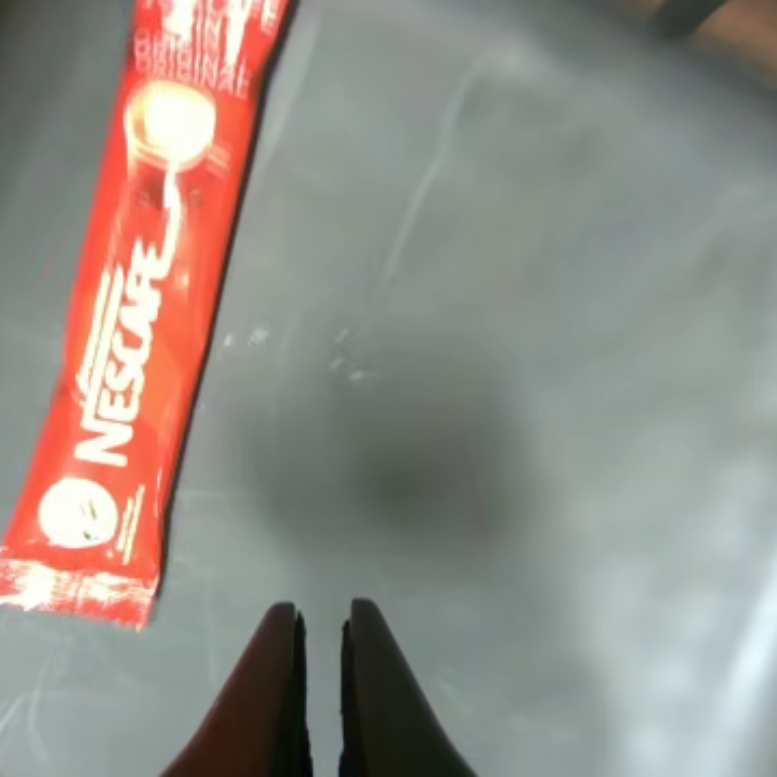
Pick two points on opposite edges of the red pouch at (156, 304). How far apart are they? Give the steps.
Actual size ≈ 3.0 cm
Edges: (76, 286), (212, 317)
Apparent size = √((212 - 76)² + (317 - 286)²) = 139 px
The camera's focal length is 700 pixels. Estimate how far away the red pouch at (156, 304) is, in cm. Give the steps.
Distance from the camera = focal length · actual size / apparent size = 700 · 3.0 / 139 = 15.1 cm
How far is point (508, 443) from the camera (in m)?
0.166
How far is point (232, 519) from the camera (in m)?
0.159
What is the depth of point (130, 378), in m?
0.152
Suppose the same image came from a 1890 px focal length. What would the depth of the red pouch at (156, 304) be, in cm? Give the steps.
Distance from the camera = focal length · actual size / apparent size = 1890 · 3.0 / 139 = 40.8 cm
